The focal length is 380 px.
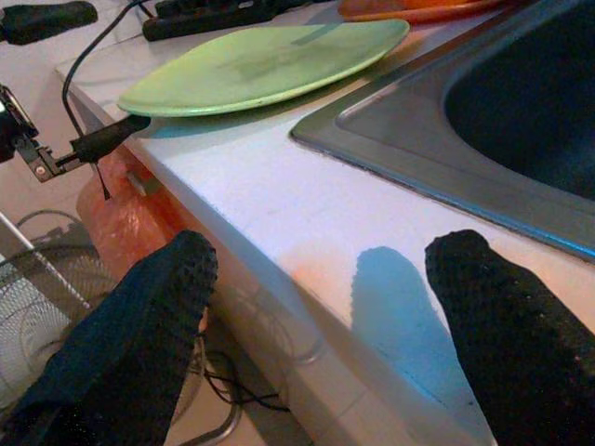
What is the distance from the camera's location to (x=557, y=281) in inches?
4.45

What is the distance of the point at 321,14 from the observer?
47.6cm

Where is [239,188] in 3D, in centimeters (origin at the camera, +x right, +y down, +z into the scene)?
(-3.1, -1.7, 20.5)

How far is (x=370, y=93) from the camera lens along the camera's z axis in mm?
236

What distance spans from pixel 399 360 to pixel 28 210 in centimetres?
83.7

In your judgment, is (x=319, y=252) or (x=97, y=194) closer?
(x=319, y=252)

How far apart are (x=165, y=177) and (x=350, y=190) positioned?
0.144m

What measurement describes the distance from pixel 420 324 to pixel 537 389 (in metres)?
0.053

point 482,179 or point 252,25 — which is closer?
point 482,179

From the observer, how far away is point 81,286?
0.780 m

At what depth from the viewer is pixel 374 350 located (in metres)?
0.115

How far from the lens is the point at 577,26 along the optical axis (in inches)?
12.08

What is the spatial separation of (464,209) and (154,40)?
0.648 metres

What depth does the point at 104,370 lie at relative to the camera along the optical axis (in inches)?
2.24

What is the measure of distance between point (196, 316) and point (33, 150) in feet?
0.874

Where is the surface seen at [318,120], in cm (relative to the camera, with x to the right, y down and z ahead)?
(1.4, -6.1, 22.8)

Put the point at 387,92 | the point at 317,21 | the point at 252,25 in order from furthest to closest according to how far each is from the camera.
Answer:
the point at 252,25
the point at 317,21
the point at 387,92

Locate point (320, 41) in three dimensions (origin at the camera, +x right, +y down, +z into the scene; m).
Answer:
(0.024, -0.168, 0.348)

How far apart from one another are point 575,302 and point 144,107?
0.279 metres

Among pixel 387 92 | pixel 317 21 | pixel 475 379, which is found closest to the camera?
pixel 475 379

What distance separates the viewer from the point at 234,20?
1.804ft

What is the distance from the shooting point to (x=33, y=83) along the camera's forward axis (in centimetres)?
64.9
